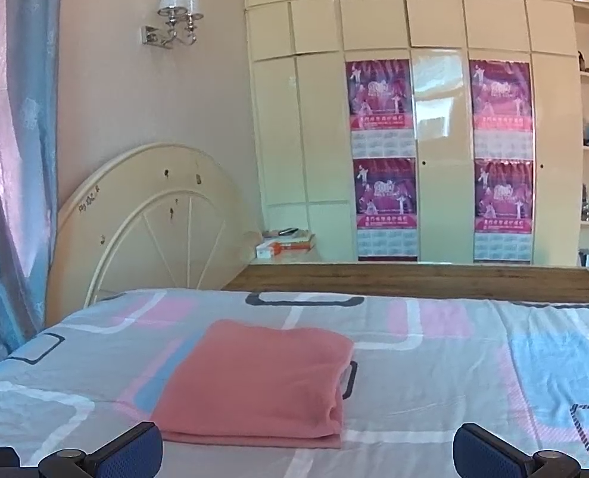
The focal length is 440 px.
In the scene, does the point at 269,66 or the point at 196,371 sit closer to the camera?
the point at 196,371

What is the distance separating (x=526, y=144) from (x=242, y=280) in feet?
6.21

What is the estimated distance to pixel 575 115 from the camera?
2309 mm

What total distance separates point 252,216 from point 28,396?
209.0cm

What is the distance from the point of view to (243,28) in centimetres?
260.8

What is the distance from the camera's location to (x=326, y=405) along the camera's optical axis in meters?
0.52

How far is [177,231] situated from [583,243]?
2719 mm

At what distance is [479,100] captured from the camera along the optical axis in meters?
2.45

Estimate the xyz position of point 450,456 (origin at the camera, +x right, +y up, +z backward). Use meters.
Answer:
(0.172, -0.233, -0.418)

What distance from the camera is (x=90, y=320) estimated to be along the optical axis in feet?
2.81

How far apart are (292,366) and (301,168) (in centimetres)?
229.1

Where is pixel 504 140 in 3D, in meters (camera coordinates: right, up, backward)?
(1.271, 0.649, -2.465)

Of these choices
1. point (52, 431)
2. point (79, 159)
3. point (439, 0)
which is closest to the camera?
point (52, 431)

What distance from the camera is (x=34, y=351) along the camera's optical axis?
2.383 ft

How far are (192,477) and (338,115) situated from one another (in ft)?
8.22

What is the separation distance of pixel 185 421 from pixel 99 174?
3.359 feet

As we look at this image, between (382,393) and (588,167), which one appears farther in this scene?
(588,167)

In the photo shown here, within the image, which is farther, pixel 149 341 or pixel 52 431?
pixel 149 341

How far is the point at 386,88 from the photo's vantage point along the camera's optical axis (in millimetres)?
2569

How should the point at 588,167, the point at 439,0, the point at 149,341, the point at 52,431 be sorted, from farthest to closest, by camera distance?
the point at 588,167 → the point at 439,0 → the point at 149,341 → the point at 52,431

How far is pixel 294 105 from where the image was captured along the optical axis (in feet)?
8.90

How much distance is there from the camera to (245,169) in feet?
8.62

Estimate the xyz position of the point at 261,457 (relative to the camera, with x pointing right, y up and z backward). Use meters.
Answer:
(-0.039, -0.244, -0.454)
